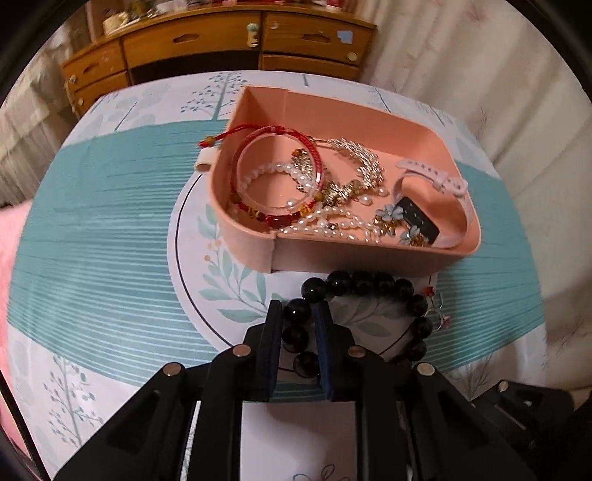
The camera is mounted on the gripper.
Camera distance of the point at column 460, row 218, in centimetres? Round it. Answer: 14 centimetres
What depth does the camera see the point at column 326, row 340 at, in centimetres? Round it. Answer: 9 centimetres
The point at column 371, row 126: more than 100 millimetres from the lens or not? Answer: yes
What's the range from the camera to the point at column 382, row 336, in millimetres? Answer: 131 millimetres
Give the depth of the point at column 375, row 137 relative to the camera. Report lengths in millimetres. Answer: 179 millimetres
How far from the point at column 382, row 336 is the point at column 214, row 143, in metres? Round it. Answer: 0.15 metres
